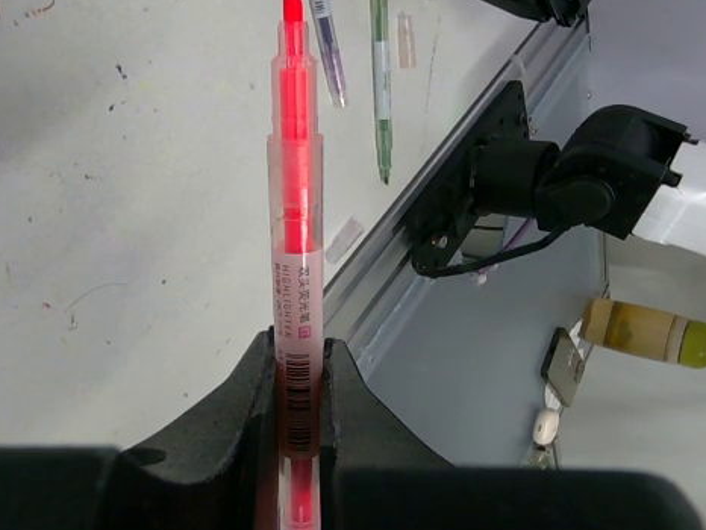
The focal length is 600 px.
Q: What distance is there between the red-pink pen at column 296, row 183 and pixel column 15, row 223? Give it in inches. Digits only.
A: 7
Q: What distance is there between pixel column 646, row 424 and pixel column 38, row 276? Give it in inches. Digits only.
A: 42
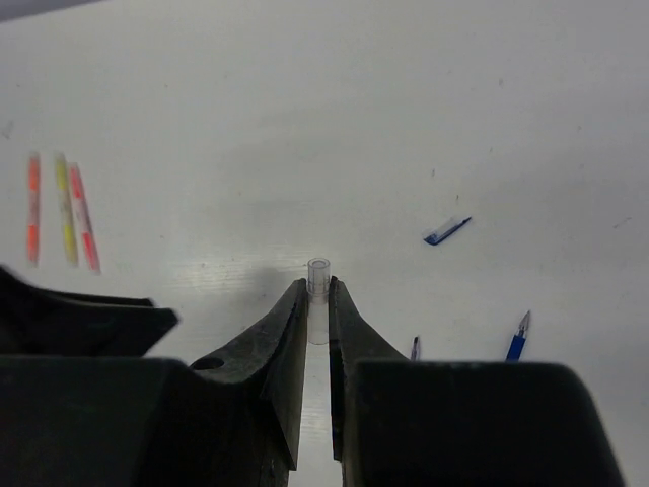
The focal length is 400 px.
Q: What distance is there between the dark blue cap at column 446, row 230 and pixel column 100, row 27? Give it in inches. Digits only.
A: 21
Q: What distance is there between pixel column 269, row 219 and pixel column 373, row 252? Give it in inches. Digits only.
A: 5
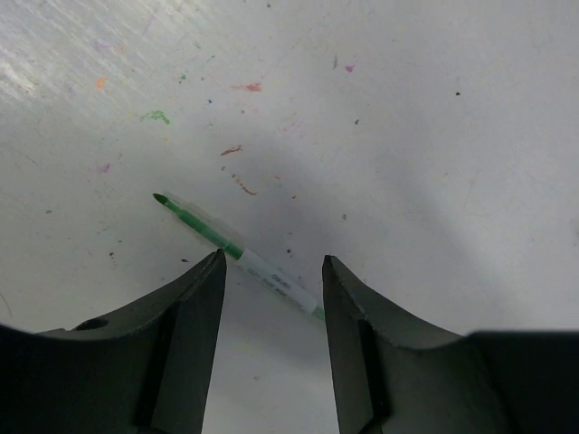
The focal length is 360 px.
Q: What distance is there between pixel column 88, row 193 and pixel column 522, row 168? Give it in inches. Digits only.
A: 8
Q: What distance is there between the green pen at column 204, row 228 and pixel column 266, row 350? Give it in inches. Digits only.
A: 3
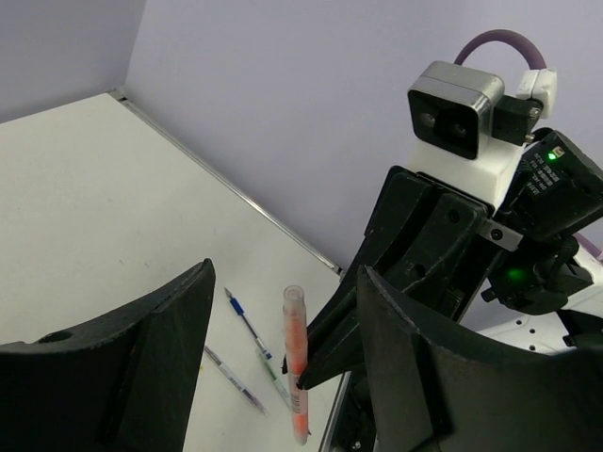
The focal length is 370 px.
Q: What distance is there between pixel column 150, row 130 and pixel column 339, row 169? Give it in inches. Digits only.
A: 16
Q: What distance is there between pixel column 515, row 77 and the pale translucent cap at column 294, row 298? Give it in inches. Digits only.
A: 23
